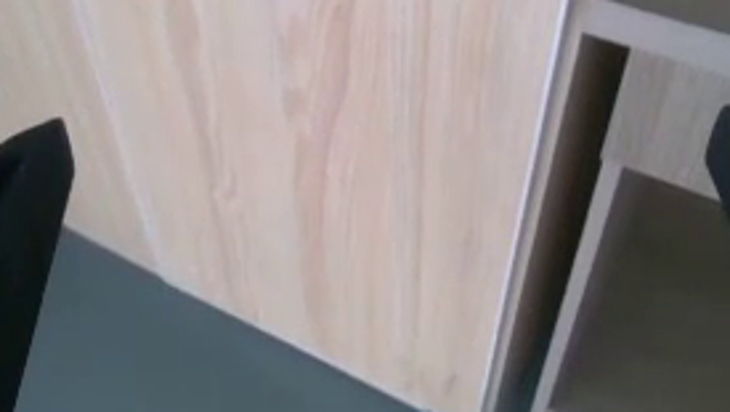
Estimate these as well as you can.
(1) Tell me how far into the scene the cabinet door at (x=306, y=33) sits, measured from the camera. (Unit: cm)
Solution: roughly 63.6 centimetres
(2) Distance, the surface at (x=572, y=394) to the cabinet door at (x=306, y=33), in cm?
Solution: roughly 52.8 centimetres
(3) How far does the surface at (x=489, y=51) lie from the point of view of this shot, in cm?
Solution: roughly 57.4 centimetres
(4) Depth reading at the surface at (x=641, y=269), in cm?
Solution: roughly 103.7 centimetres
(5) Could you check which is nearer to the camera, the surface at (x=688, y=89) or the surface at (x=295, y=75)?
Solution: the surface at (x=688, y=89)
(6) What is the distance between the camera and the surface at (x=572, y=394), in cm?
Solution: roughly 95.4 centimetres
